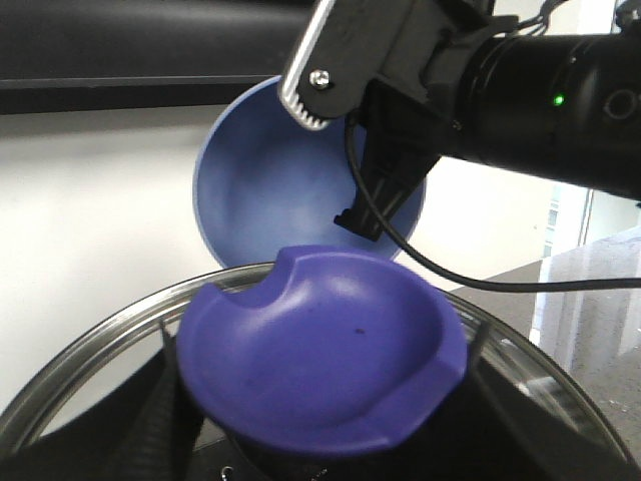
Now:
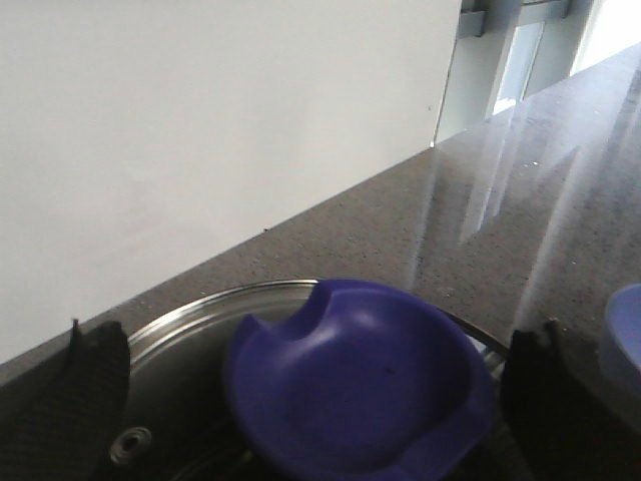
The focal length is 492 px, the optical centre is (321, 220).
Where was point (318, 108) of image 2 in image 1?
[424, 226]
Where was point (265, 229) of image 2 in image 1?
hidden
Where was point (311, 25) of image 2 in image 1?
hidden
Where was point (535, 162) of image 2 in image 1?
out of view
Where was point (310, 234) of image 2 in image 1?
hidden
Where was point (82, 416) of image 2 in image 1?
on the gripper
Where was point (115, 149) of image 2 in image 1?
hidden
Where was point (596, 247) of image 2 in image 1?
out of view
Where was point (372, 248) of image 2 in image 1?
hidden
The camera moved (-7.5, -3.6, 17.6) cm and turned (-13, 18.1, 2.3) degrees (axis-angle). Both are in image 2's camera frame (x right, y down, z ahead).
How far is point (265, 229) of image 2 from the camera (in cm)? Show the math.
Same point in image 1: hidden, so can't triangulate
Depth by eye ≈ 50.4 cm
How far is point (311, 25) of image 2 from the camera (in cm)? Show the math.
Same point in image 1: hidden, so can't triangulate
Depth by eye ≈ 44.2 cm
